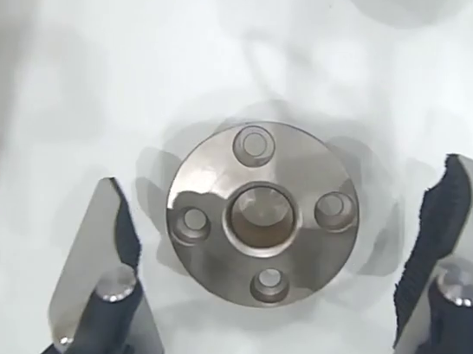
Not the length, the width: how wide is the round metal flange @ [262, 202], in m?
I'd estimate 0.05 m.
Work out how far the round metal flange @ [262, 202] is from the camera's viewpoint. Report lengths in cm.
12 cm or so.
